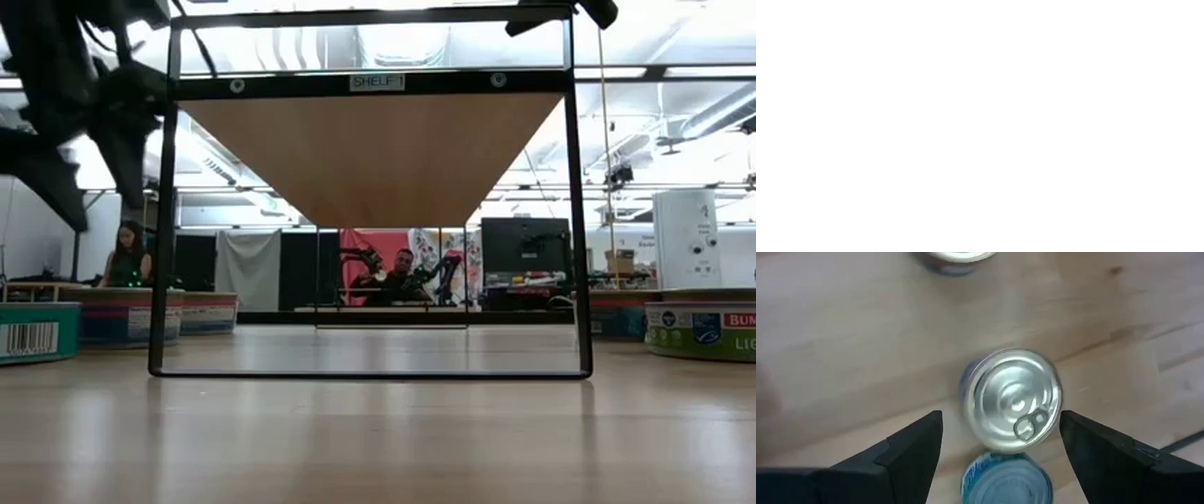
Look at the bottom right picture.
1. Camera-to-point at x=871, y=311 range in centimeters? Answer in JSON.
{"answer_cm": 18.2}
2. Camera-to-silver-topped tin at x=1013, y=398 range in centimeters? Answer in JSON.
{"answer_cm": 18.0}
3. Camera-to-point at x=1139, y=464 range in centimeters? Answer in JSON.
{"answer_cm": 5.9}
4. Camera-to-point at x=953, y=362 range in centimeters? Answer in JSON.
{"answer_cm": 20.5}
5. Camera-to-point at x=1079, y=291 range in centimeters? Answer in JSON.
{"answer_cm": 22.9}
